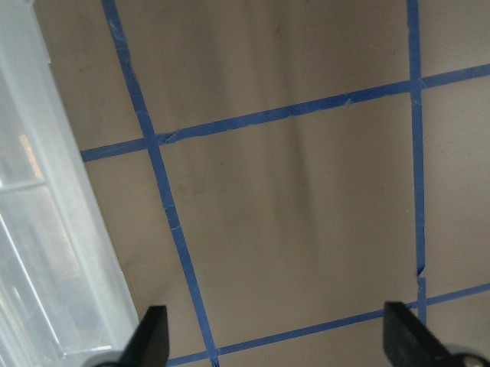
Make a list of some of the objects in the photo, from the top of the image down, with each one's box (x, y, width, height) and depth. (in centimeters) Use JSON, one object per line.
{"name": "blue tape", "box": [102, 0, 117, 366], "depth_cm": 27.2}
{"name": "blue tape", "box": [407, 0, 19, 324], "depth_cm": 31.3}
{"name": "clear plastic container", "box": [0, 0, 137, 367], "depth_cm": 34.5}
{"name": "blue tape", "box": [422, 63, 68, 26], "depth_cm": 31.5}
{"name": "blue tape", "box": [158, 81, 252, 64], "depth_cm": 30.9}
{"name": "blue tape", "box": [80, 139, 66, 23], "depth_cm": 30.3}

